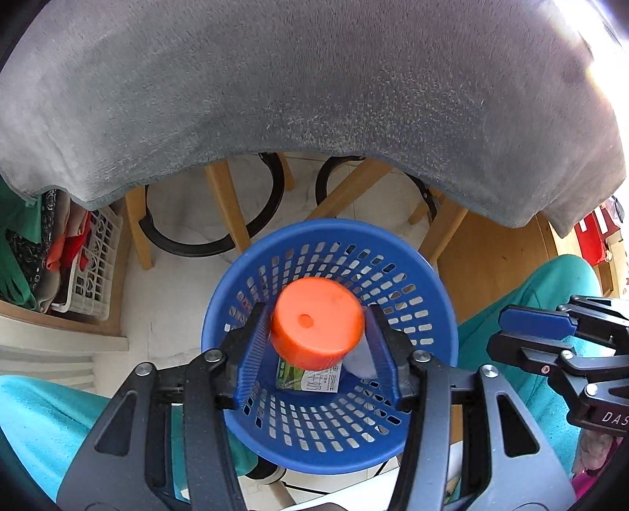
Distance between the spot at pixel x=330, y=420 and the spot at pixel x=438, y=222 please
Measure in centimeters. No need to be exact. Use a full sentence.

The actual distance between the spot at pixel x=330, y=420 and the spot at pixel x=438, y=222 is close to 36 centimeters.

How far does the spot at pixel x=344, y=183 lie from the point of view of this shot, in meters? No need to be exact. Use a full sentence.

Relative to the camera, the spot at pixel x=344, y=183 sits at a depth of 0.39 meters.

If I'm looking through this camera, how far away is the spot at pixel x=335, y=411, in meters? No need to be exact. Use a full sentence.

The camera sees the spot at pixel x=335, y=411 at a depth of 0.29 meters.

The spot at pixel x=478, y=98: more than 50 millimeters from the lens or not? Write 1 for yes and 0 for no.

1

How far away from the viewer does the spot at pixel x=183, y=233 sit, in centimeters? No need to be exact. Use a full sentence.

The camera is separated from the spot at pixel x=183, y=233 by 61 centimeters.

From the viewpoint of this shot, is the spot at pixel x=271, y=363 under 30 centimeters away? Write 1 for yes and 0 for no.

0

